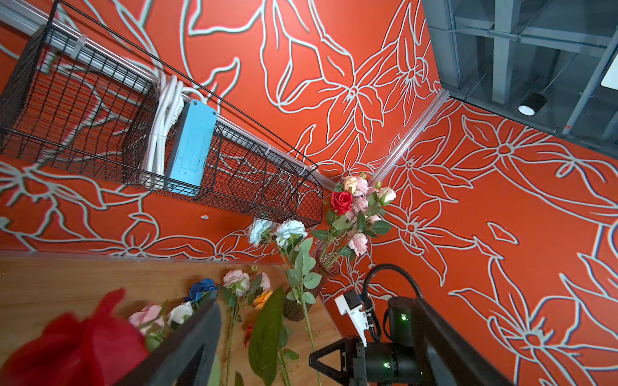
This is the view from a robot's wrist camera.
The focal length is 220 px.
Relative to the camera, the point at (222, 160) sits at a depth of 547 mm.
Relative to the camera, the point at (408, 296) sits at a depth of 785 mm.
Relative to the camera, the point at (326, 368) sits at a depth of 395 mm.
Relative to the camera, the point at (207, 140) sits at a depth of 403 mm.
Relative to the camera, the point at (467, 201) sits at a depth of 752 mm.
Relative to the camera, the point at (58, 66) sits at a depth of 322 mm.
